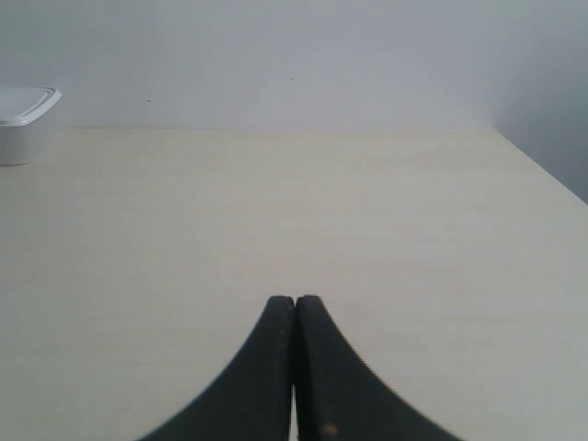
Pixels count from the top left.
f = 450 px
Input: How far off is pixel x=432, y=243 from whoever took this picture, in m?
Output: 0.465 m.
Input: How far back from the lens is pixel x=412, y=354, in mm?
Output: 343 mm.
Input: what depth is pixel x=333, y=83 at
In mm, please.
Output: 675 mm.
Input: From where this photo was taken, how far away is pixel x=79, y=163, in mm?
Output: 581 mm.
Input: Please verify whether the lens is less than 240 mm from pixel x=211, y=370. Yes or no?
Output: No.
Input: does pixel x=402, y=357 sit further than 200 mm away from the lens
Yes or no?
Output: Yes.
